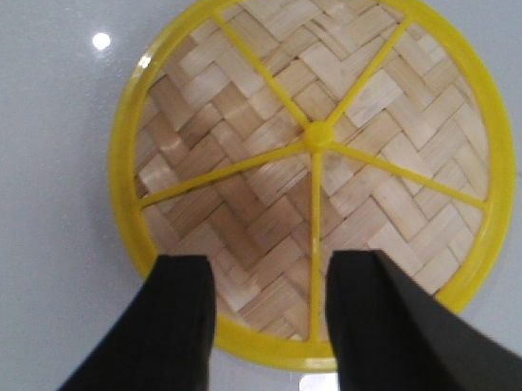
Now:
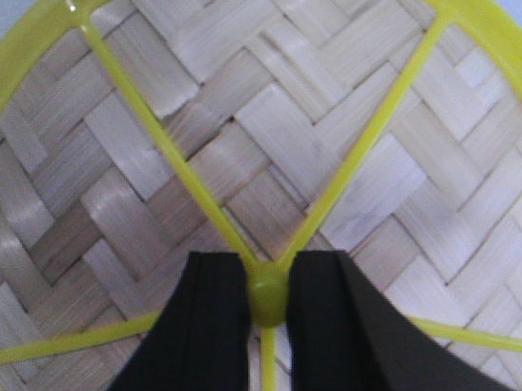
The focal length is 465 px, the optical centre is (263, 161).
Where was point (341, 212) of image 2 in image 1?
[357, 105]
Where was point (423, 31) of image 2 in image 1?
[398, 23]
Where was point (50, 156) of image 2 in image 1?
[196, 79]
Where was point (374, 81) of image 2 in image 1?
[372, 43]
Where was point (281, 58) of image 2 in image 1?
[322, 31]
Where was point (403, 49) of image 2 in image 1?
[386, 30]
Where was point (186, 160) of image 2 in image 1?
[272, 77]
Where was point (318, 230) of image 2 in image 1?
[344, 113]
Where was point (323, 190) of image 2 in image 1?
[346, 93]
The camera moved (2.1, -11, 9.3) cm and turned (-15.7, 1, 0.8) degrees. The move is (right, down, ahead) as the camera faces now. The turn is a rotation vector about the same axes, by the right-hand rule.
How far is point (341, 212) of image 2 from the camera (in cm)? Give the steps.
Same point in image 1: (357, 105)
Lens distortion: small
Without the rotation = (357, 105) rotated by (15.7, -1, -0.8) degrees = (353, -33)
Shift in y = -33 - 212 = -245 px
Pixels from centre = -33 - 161 = -194 px
Depth = (focal length * move down - pixels from centre * move ahead) / shift = (465 * (-11) - (-194) * 9.3) / (-245) = (-5115 - (-1804.2)) / (-245) = -3310.8 / (-245) = 13.5 cm
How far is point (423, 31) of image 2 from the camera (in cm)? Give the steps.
Same point in image 1: (398, 23)
Lens distortion: small
Without the rotation = (398, 23) rotated by (15.7, -1, -0.8) degrees = (403, -133)
Shift in y = -133 - 31 = -164 px
Pixels from centre = -133 - 161 = -294 px
Depth = (focal length * move down - pixels from centre * move ahead) / shift = (465 * (-11) - (-294) * 9.3) / (-164) = (-5115 - (-2734.2)) / (-164) = -2380.8 / (-164) = 14.5 cm
